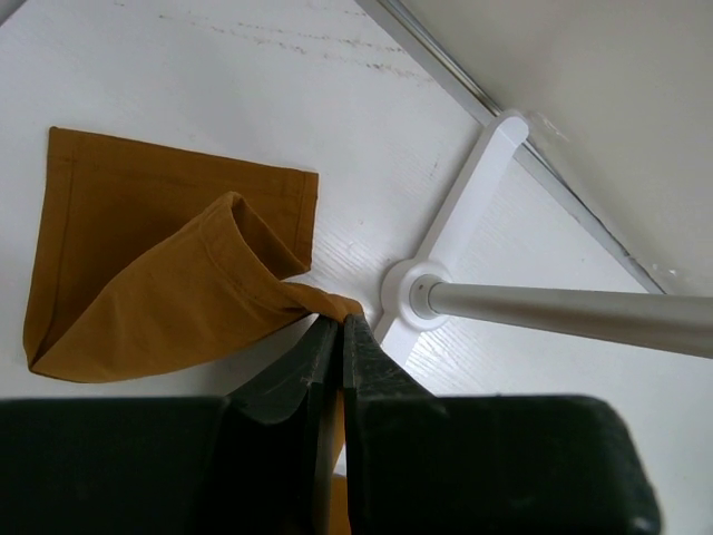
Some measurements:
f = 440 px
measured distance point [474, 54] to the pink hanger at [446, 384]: no pink hanger in view
point [676, 297] range from camera: 174 mm
distance from camera to the rack post at [557, 312]: 219 mm
point [333, 29] distance to camera: 353 mm
